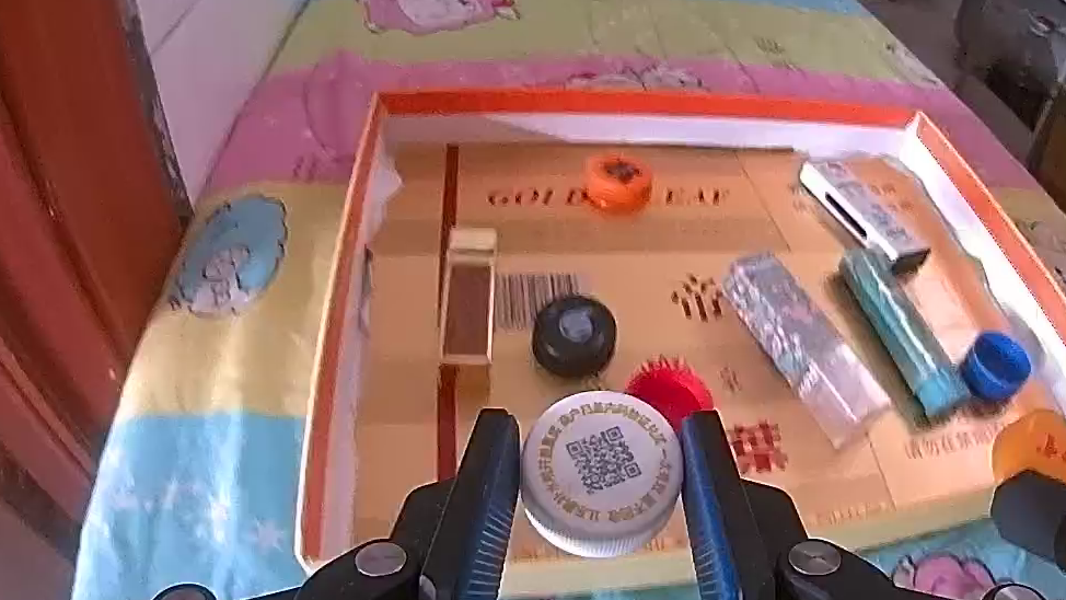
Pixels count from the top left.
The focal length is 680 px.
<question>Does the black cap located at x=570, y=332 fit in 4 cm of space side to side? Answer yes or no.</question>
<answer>yes</answer>
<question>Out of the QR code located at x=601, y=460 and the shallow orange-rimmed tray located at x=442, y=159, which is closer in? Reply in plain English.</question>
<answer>Checking the QR code located at x=601, y=460 against the shallow orange-rimmed tray located at x=442, y=159, the one with less depth is the QR code.</answer>
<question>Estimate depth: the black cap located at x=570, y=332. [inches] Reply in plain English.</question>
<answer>Looking through the camera, the black cap located at x=570, y=332 is about 9.3 in away.</answer>
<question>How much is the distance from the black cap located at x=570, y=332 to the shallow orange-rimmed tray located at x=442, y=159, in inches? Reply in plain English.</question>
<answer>The shallow orange-rimmed tray located at x=442, y=159 lies at a distance from the black cap located at x=570, y=332 of about 5.4 in.</answer>
